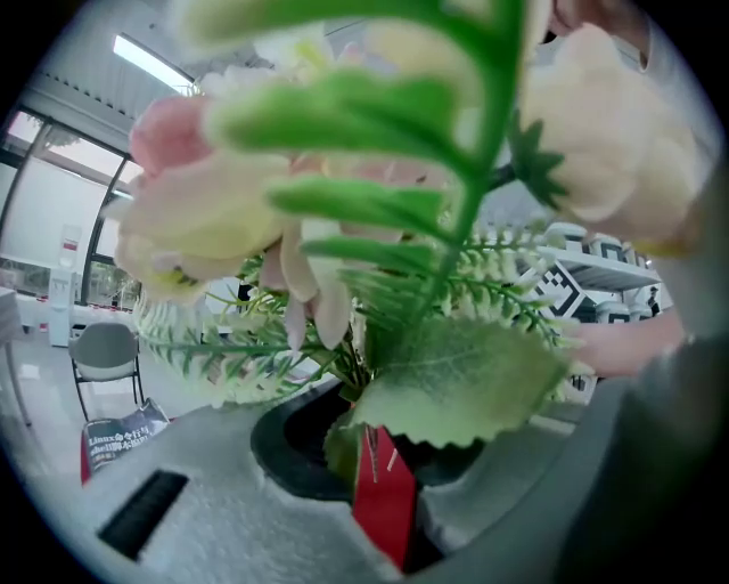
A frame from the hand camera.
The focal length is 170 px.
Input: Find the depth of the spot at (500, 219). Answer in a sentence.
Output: The estimated depth of the spot at (500, 219) from the camera is 104.2cm.
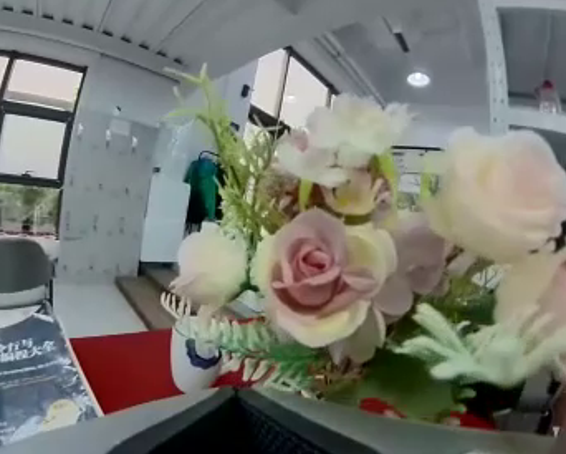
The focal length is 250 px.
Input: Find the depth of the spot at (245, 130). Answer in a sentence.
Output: The estimated depth of the spot at (245, 130) from the camera is 403.9cm.
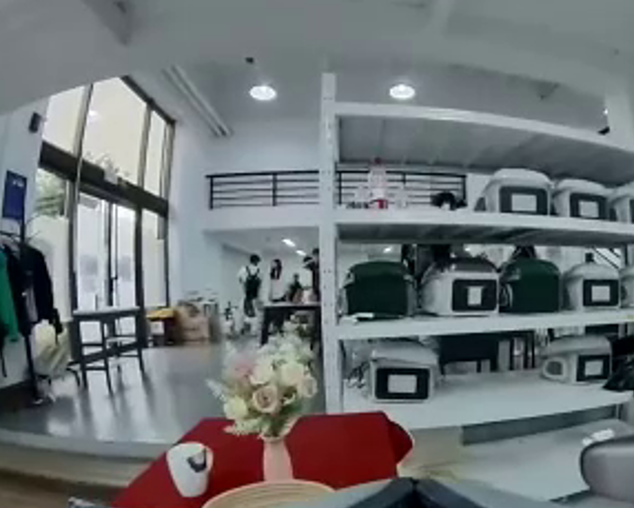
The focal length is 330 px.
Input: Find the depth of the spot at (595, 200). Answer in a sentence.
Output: The estimated depth of the spot at (595, 200) from the camera is 127.0cm.
